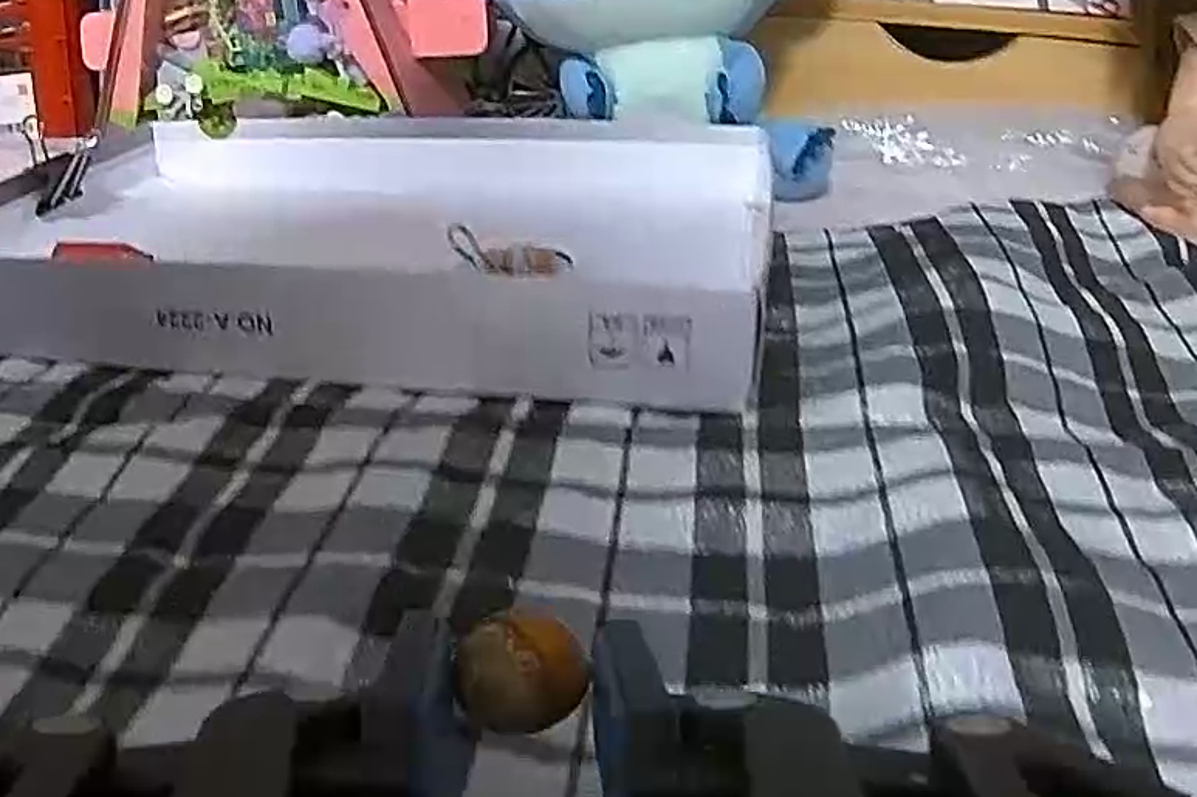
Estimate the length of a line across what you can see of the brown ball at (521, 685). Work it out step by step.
Physical size: about 1.5 cm
Edges: (521, 612), (521, 732)
Apparent size = 732 - 612 = 120 px
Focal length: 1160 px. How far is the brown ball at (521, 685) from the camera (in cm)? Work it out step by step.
Depth = focal length * physical size / apparent size = 1160 * 1.5 / 120 = 14.5 cm
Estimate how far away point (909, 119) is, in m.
0.580
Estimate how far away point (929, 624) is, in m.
0.205
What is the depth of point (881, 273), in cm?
39.1
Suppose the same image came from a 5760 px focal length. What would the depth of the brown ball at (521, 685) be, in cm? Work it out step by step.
Depth = focal length * physical size / apparent size = 5760 * 1.5 / 120 = 72.0 cm
